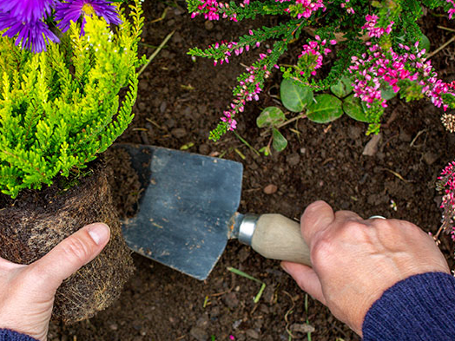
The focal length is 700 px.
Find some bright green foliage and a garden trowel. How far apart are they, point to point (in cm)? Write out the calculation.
Bright green foliage: at (6, 105), depth ≈ 39.9 cm
Garden trowel: at (200, 213), depth ≈ 55.6 cm
Offset across the image ≈ 13.6 cm
Depth offset = 55.6 - 39.9 = 15.7 cm
Distance = √(offset across the image² + depth offset²) = √(13.6² + 15.7²) = 20.8 cm
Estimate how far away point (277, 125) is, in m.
0.579
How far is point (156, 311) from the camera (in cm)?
58.5
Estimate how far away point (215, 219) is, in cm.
55.5
